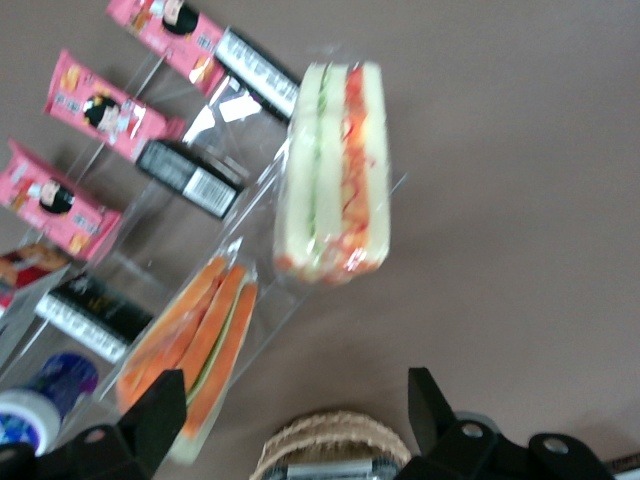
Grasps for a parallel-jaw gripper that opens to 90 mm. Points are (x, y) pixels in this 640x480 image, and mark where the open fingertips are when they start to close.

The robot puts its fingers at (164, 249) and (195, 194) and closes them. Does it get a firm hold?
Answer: No

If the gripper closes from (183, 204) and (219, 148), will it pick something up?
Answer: Yes

